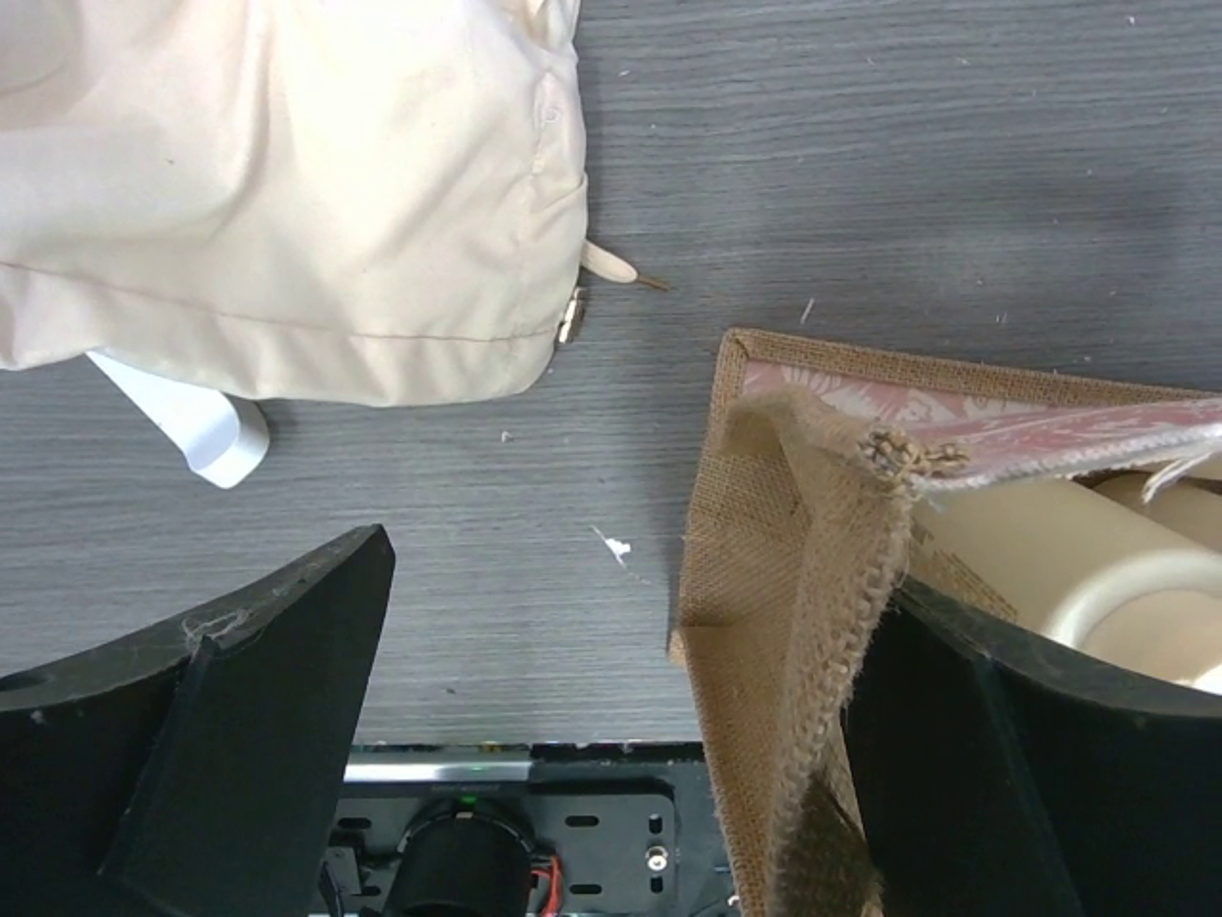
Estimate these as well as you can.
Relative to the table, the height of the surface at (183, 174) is 8.3 centimetres.
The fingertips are 17.1 centimetres off the table.
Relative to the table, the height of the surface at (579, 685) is 0.0 centimetres.
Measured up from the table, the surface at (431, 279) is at 3.9 centimetres.
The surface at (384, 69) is 6.0 centimetres above the table.
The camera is 31.1 centimetres above the table.
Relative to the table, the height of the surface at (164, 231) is 9.1 centimetres.
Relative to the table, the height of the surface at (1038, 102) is 0.0 centimetres.
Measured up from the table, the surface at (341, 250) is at 5.1 centimetres.
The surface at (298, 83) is 6.2 centimetres above the table.
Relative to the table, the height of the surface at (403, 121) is 5.4 centimetres.
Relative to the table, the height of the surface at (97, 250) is 10.7 centimetres.
